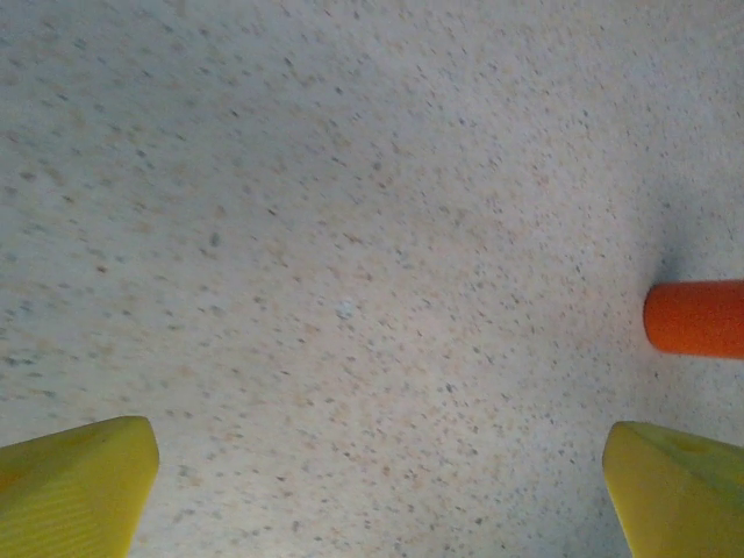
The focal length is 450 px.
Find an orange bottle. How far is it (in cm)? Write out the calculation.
Position in the image: (696, 317)
Opposite edges: (693, 281), (693, 355)
Apparent size = 355 - 281 = 74 px
True size ~ 4.9 cm
Distance = focal length * true size / apparent size = 450 * 4.9 / 74 = 29.8 cm
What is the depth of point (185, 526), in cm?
17.0
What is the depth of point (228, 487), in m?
0.179
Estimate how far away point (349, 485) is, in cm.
20.4
